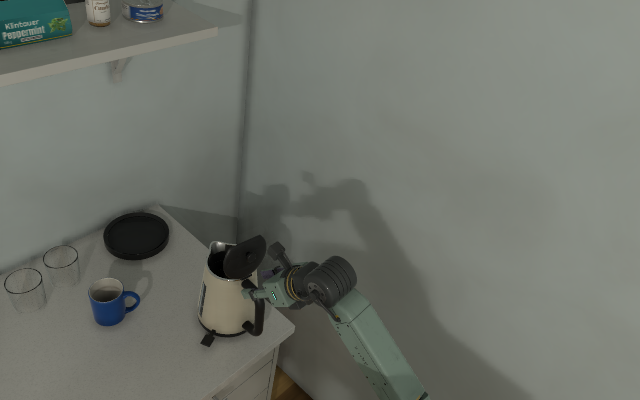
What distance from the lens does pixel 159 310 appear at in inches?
52.20

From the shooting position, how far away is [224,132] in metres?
1.696

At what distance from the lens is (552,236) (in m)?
1.140

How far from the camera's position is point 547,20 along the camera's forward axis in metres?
0.972

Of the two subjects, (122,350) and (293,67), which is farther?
(293,67)

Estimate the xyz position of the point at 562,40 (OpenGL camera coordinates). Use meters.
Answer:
(0.456, 0.300, -0.968)

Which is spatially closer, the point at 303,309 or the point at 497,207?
the point at 497,207

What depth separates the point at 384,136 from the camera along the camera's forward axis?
1352 millimetres

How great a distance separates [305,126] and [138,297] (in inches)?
26.47

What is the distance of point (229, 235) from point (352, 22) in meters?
1.053

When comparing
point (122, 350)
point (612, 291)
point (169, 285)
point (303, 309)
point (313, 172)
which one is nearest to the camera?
point (612, 291)

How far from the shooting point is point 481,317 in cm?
137.2

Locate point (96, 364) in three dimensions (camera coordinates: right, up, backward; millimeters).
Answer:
(-515, -379, -1186)

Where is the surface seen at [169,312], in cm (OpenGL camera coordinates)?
(-38.8, -29.0, -132.6)

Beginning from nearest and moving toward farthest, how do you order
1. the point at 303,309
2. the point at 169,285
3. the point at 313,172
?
the point at 169,285
the point at 313,172
the point at 303,309

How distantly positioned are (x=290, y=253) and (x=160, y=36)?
997 mm

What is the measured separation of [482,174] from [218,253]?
66.6 cm

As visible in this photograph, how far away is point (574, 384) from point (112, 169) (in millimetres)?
1324

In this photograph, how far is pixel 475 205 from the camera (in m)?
1.245

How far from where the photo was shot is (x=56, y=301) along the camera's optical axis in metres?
1.300

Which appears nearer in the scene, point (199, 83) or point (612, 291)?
point (612, 291)

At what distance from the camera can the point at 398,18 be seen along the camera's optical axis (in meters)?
1.186

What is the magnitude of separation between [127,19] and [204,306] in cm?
67.6
